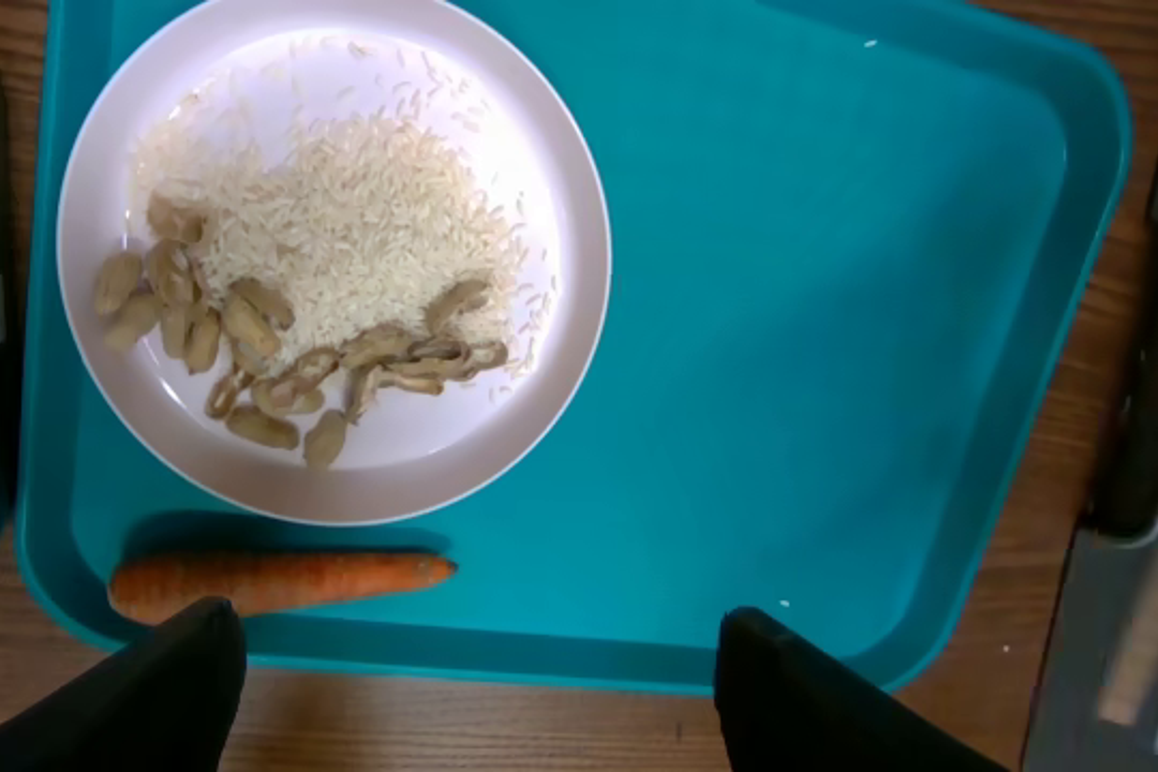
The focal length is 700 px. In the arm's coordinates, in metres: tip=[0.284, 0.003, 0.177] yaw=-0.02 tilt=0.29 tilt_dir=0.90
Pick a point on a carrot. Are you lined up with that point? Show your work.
Carrot: at (275, 580)
Going straight down, the gripper lands at: (398, 377)
Gap right in the picture ≈ -0.047 m
Gap up in the picture ≈ -0.078 m
Picture right, in the arm's axes = (cos(yaw), sin(yaw)) = (cos(-0.02), sin(-0.02)) = (1.000, -0.020)
Picture up, in the arm's axes = (-sin(yaw), cos(yaw)) = (0.020, 1.000)
Move = gap right * picture right + gap up * picture up = -0.047 * (1.000, -0.020) + (-0.078) * (0.020, 1.000) = (-0.049, -0.077) m
Goal = tip + move = (0.284, 0.003) + (-0.049, -0.077) = (0.235, -0.074) m
Distance to move = sqrt((-0.049)^2 + (-0.077)^2) = 0.091 m
Lined up (within 0.02 m)? 0.091 >= 0.02, so no
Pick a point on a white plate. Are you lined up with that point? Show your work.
White plate: at (535, 322)
Going straight down, the gripper lands at: (398, 377)
Gap right in the picture ≈ 0.054 m
Gap up in the picture ≈ 0.018 m
Picture right, in the arm's axes = (cos(yaw), sin(yaw)) = (cos(-0.02), sin(-0.02)) = (1.000, -0.020)
Picture up, in the arm's axes = (-sin(yaw), cos(yaw)) = (0.020, 1.000)
Move = gap right * picture right + gap up * picture up = 0.054 * (1.000, -0.020) + 0.018 * (0.020, 1.000) = (0.054, 0.017) m
Goal = tip + move = (0.284, 0.003) + (0.054, 0.017) = (0.338, 0.020) m
Distance to move = sqrt(0.054^2 + 0.017^2) = 0.057 m
Lined up (within 0.02 m)? 0.057 >= 0.02, so no
